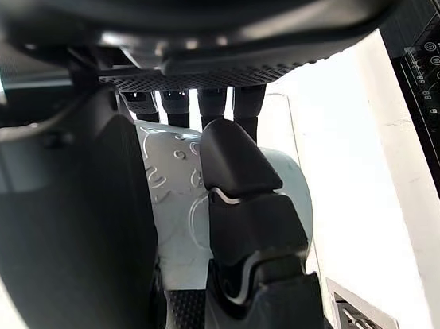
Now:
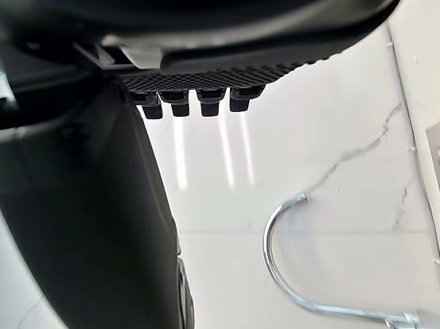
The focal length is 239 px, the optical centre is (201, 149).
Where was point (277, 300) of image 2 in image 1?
out of view
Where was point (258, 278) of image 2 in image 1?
out of view
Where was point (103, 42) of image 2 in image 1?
on the gripper
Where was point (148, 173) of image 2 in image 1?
on the gripper
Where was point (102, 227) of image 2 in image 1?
on the gripper
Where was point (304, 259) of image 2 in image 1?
out of view
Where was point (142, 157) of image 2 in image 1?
on the gripper
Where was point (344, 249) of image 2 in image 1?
out of view
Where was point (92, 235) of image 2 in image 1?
on the gripper
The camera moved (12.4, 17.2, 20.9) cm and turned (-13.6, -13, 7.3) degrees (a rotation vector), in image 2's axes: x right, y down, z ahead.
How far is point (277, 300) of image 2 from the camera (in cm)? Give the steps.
In image 1: out of view, so can't triangulate
Estimated depth ~ 57.5 cm
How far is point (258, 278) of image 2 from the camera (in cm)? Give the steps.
In image 1: out of view, so can't triangulate
Estimated depth ~ 60.1 cm
